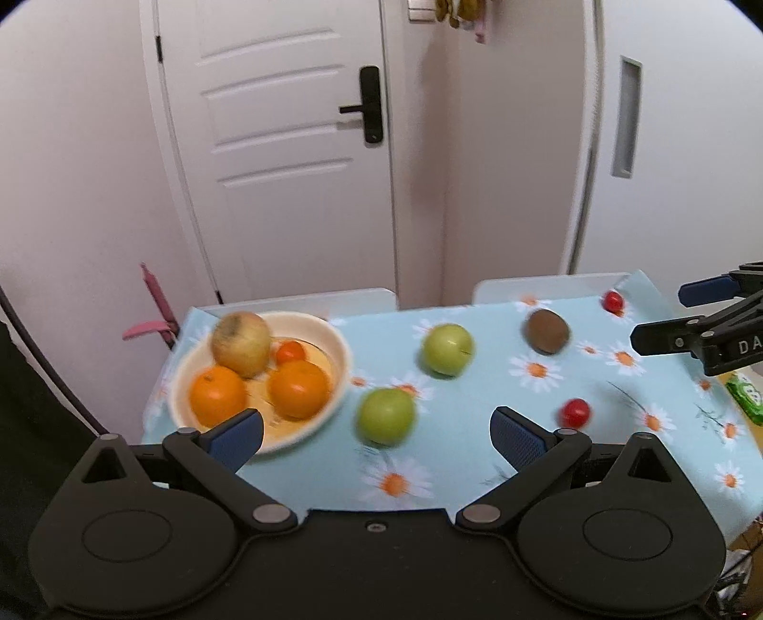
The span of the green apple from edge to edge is 2.0 inches.
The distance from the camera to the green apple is 11.4 inches.
